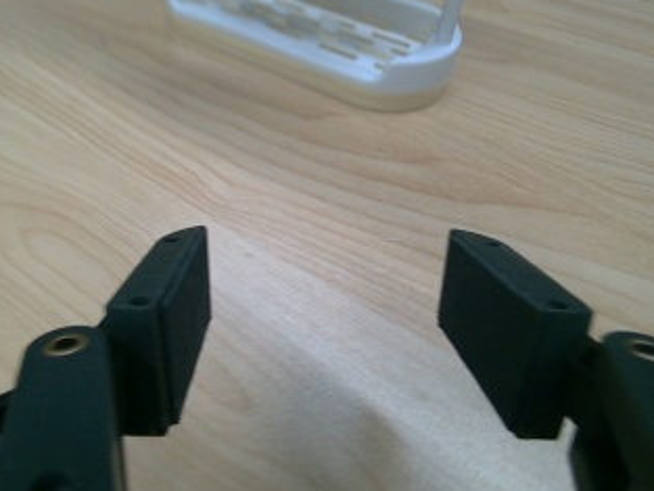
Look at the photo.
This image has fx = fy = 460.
[request] Locate the white upright post with one point.
[reply] (448, 17)
[request] Compare the depth of the rack at pixel (322, 44) and the spot at pixel (289, 320). Which is farther?
[reply] The rack at pixel (322, 44), by depth.
[request] camera to the spot at pixel (191, 191) distance pls
[reply] Approximately 17.4cm.
[request] What's the depth to the spot at pixel (197, 247)?
[reply] 9.0cm from the camera.
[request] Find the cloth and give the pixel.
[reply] The camera can't see the cloth from here.
